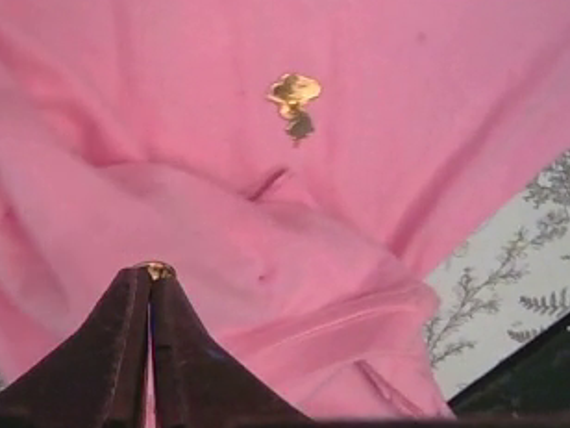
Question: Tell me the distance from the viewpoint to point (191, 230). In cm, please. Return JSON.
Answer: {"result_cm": 26.9}

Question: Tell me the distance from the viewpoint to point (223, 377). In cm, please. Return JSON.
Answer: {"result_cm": 9.1}

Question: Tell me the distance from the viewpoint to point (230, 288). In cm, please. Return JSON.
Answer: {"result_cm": 28.7}

